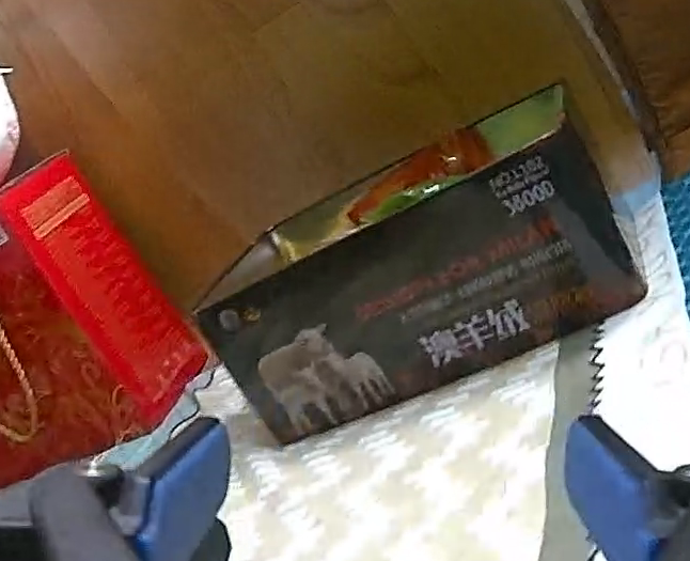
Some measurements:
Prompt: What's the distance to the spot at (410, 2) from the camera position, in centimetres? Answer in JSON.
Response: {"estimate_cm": 47.0}

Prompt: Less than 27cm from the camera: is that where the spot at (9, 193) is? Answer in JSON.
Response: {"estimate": false}

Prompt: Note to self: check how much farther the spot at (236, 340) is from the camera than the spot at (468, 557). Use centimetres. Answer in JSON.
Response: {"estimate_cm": 14.0}

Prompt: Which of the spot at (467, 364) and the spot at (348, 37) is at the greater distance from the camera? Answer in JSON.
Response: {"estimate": "spot at (348, 37)"}

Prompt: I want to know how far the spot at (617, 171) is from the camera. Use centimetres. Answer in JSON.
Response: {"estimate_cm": 47.1}

